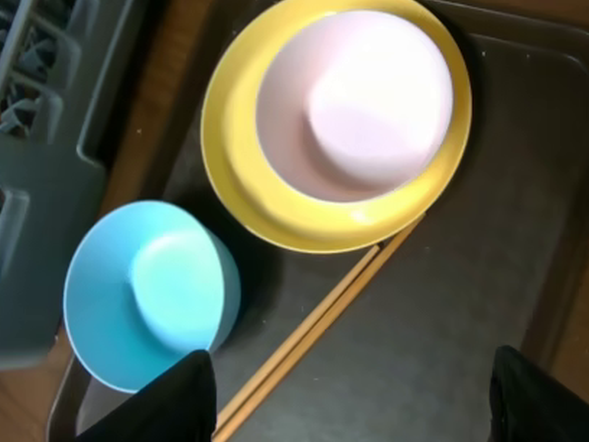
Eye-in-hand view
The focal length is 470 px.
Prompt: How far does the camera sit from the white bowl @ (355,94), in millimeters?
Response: Roughly 318 millimeters.

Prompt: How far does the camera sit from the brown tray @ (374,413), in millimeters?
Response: Roughly 293 millimeters.

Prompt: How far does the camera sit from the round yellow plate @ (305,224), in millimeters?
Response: Roughly 317 millimeters.

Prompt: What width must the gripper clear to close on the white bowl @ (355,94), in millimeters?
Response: About 120 millimeters across.

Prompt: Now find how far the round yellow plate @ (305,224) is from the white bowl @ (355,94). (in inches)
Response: I get 4 inches.

